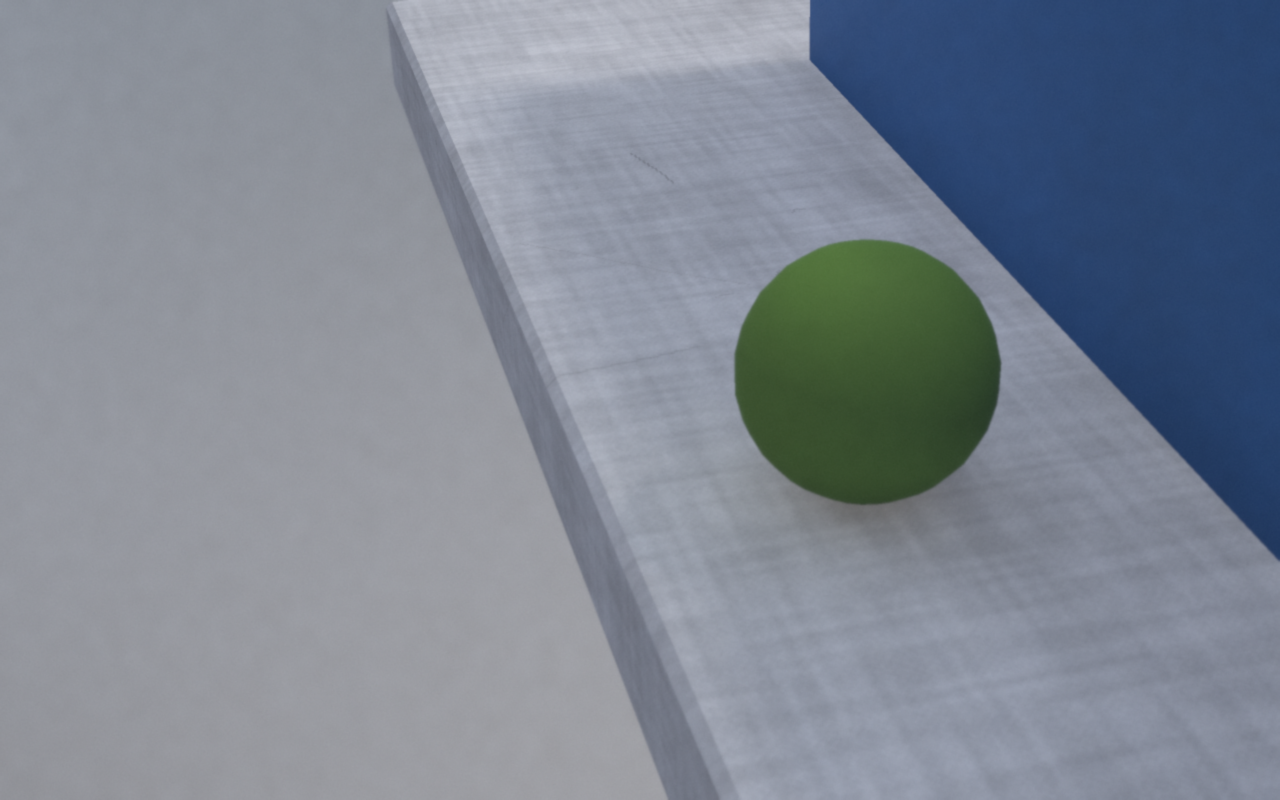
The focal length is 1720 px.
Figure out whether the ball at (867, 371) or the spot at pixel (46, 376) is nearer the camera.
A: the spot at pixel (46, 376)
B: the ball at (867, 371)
B: the ball at (867, 371)
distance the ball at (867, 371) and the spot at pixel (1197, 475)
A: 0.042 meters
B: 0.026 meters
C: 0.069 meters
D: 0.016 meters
C: 0.069 meters
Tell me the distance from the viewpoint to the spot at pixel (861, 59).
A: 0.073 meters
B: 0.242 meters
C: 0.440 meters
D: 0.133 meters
C: 0.440 meters
